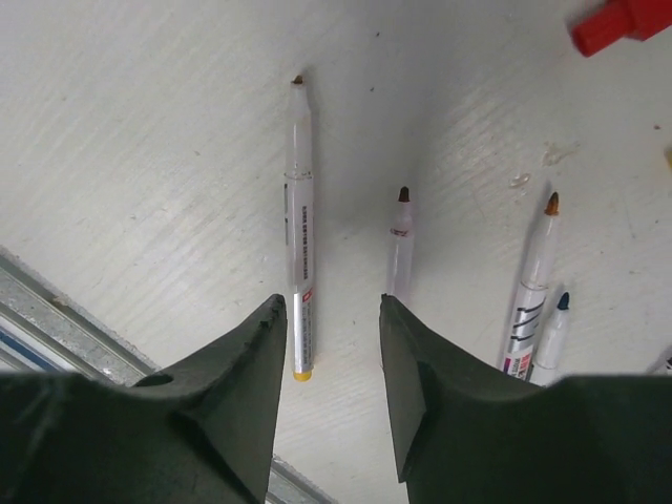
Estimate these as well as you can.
range point (x=526, y=245) to point (x=434, y=271) (millimeters): 34
point (x=337, y=392) depth beyond point (x=537, y=129) (millimeters): 78
distance from camera to point (x=610, y=194) (millimeters): 134
point (x=434, y=271) vs point (x=614, y=116) closest: point (x=614, y=116)
